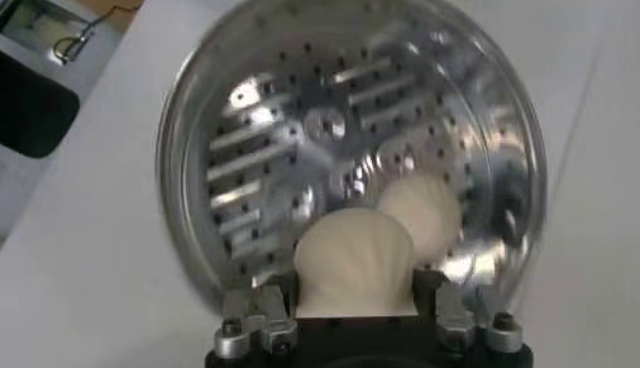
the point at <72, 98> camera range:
98 cm
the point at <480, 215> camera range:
37 cm
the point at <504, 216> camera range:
35 cm
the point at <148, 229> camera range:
49 cm
